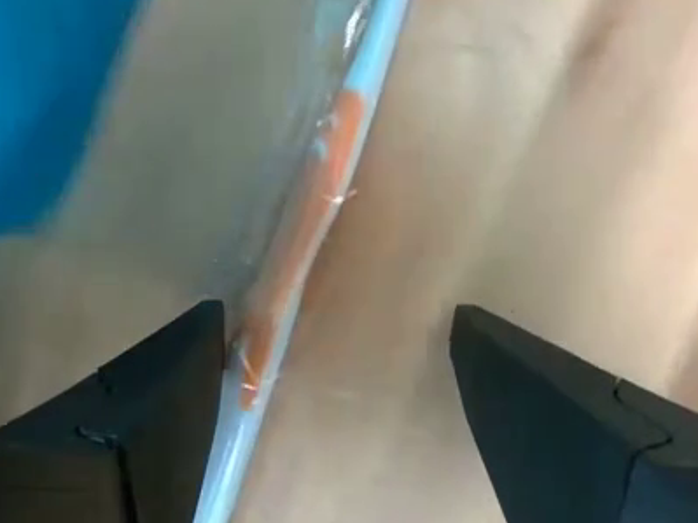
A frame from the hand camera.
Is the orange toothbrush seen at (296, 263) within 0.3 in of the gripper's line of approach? No
